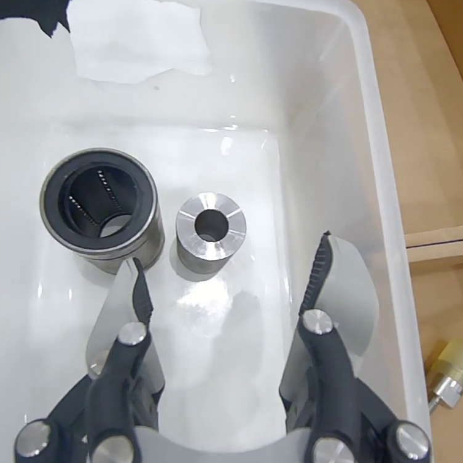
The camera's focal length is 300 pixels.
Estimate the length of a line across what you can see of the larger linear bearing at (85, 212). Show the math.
Actual span: about 5.0 cm
Opposite edges: (41, 219), (157, 203)
Span in pixels = sqrt((157 - 41)^2 + (219 - 203)^2) = 117 px
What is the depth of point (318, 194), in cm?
17.9
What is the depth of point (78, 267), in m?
0.192
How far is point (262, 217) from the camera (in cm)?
21.8
